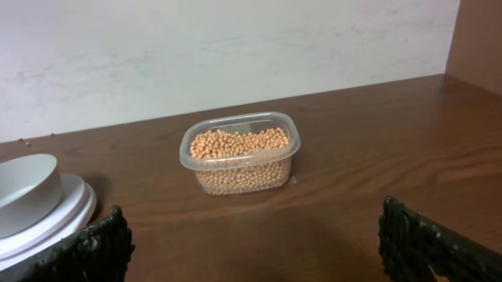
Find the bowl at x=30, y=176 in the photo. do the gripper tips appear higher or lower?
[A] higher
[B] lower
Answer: [B] lower
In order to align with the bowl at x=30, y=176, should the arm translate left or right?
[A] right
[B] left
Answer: [B] left
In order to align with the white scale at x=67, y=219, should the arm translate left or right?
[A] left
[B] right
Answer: [A] left
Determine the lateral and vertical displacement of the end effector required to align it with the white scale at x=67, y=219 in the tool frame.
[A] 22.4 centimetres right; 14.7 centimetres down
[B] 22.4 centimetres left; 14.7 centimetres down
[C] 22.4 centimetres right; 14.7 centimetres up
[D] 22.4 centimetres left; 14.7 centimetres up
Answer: [B] 22.4 centimetres left; 14.7 centimetres down
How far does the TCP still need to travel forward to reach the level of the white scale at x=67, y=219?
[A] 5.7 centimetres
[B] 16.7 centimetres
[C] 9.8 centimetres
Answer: [B] 16.7 centimetres
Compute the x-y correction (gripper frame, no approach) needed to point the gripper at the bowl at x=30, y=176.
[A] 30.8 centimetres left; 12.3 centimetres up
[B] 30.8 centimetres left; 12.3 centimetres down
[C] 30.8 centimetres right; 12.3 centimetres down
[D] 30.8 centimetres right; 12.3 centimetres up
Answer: [B] 30.8 centimetres left; 12.3 centimetres down
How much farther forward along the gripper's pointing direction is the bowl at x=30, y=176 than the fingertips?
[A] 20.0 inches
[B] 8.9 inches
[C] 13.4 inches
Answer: [B] 8.9 inches
